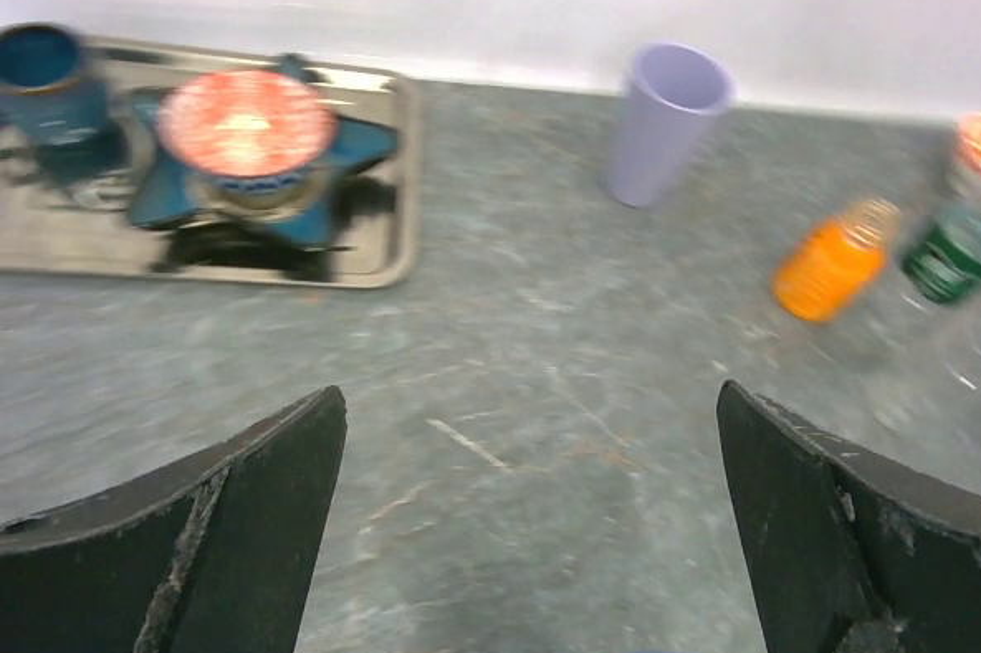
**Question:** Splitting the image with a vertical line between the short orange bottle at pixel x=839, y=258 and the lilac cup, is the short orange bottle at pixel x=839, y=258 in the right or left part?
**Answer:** Right

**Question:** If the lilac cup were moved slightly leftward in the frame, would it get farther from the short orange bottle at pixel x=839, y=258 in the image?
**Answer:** Yes

